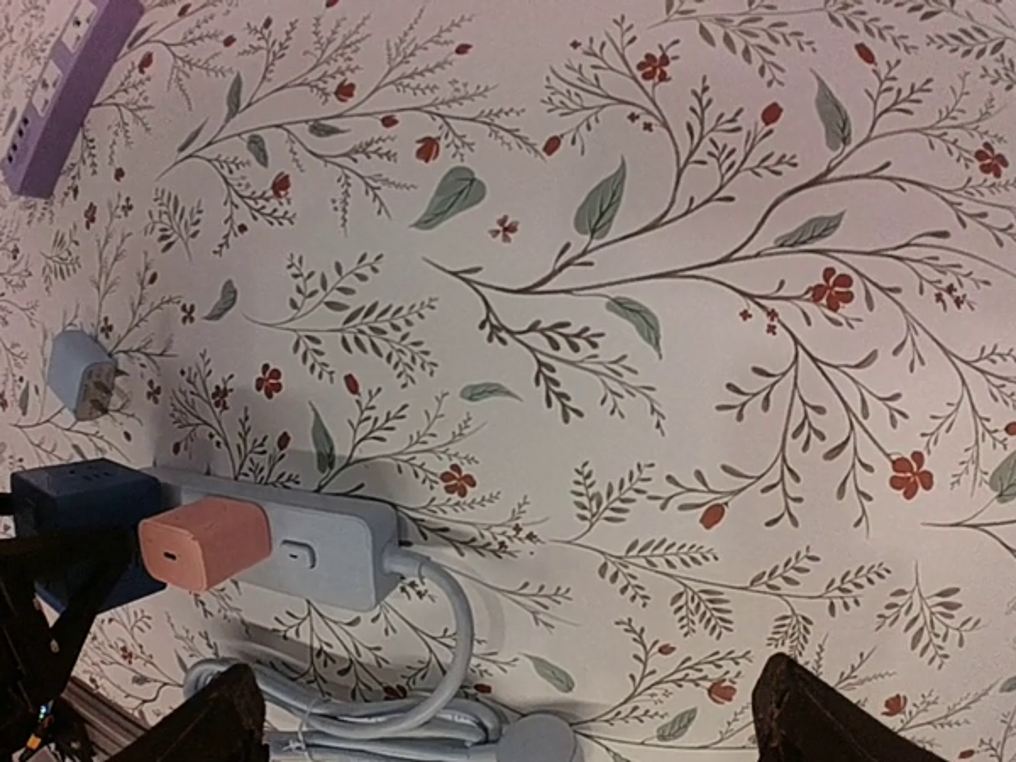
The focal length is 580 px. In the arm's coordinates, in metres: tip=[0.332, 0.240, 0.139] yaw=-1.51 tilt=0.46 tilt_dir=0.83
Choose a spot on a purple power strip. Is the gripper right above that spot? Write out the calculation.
Purple power strip: at (95, 34)
Where the gripper would land: (617, 505)
Gap right in the image ~ -0.306 m
Gap up in the image ~ 0.276 m
Image right, in the arm's axes = (cos(yaw), sin(yaw)) = (cos(-1.51), sin(-1.51)) = (0.061, -0.998)
Image up, in the arm's axes = (-sin(yaw), cos(yaw)) = (0.998, 0.061)
Move = gap right * image right + gap up * image up = -0.306 * (0.061, -0.998) + 0.276 * (0.998, 0.061) = (0.257, 0.322) m
Goal = tip + move = (0.332, 0.240) + (0.257, 0.322) = (0.589, 0.562) m
Length of the move = sqrt(0.257**2 + 0.322**2) = 0.412 m
Lined up (within 0.02 m)? 0.412 >= 0.02, so no
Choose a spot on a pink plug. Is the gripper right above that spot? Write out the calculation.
Pink plug: at (200, 542)
Where the gripper would land: (617, 505)
Gap right in the image ~ -0.145 m
Gap up in the image ~ -0.010 m
Image right, in the arm's axes = (cos(yaw), sin(yaw)) = (cos(-1.51), sin(-1.51)) = (0.061, -0.998)
Image up, in the arm's axes = (-sin(yaw), cos(yaw)) = (0.998, 0.061)
Move = gap right * image right + gap up * image up = -0.145 * (0.061, -0.998) + (-0.010) * (0.998, 0.061) = (-0.019, 0.144) m
Goal = tip + move = (0.332, 0.240) + (-0.019, 0.144) = (0.313, 0.384) m
Length of the move = sqrt((-0.019)**2 + 0.144**2) = 0.145 m
Lined up (within 0.02 m)? 0.145 >= 0.02, so no
